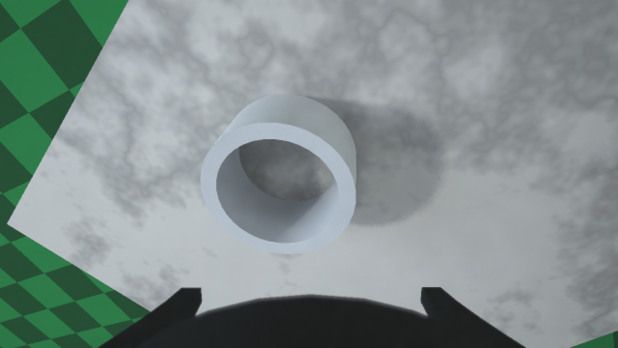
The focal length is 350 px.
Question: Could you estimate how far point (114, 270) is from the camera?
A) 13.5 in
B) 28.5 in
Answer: A

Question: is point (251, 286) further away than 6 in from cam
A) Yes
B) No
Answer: A

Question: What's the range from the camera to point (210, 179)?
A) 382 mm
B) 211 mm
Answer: B

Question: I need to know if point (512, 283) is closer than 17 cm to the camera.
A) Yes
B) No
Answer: B

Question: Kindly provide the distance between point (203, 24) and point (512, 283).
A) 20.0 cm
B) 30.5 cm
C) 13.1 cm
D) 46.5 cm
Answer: B

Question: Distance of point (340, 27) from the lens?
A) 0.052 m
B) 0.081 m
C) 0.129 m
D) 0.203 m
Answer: D

